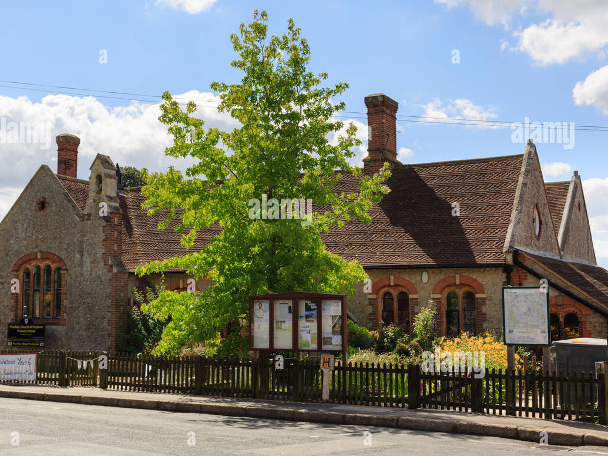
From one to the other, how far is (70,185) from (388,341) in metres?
15.3

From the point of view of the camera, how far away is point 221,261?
17.3 meters

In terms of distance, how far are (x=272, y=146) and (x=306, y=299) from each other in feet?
12.7

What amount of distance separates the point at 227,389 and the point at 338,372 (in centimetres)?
300

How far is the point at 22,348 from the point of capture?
26.9 m

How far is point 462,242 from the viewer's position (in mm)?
23149

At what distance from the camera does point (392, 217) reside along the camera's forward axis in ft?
84.8

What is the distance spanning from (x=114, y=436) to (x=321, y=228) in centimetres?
899

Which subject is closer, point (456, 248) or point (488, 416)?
point (488, 416)

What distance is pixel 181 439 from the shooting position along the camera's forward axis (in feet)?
34.1

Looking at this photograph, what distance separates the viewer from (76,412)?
1423 cm

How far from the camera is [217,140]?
1728 cm

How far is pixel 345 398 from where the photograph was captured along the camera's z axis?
1529 cm

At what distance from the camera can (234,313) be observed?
1683 centimetres

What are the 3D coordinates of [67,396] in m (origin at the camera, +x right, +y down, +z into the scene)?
(-6.00, 4.29, 17.04)

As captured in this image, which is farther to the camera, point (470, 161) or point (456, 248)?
point (470, 161)

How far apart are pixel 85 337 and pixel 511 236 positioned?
52.3ft

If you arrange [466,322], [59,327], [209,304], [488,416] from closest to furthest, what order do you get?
[488,416], [209,304], [466,322], [59,327]

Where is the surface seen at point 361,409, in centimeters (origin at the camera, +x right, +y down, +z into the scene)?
(121, 381, 1431)

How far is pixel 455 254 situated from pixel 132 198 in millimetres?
16540

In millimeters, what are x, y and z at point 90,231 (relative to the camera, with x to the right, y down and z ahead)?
(-8324, 124, 26225)

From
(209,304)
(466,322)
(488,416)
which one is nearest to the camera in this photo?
(488,416)

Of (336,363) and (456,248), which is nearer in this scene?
(336,363)
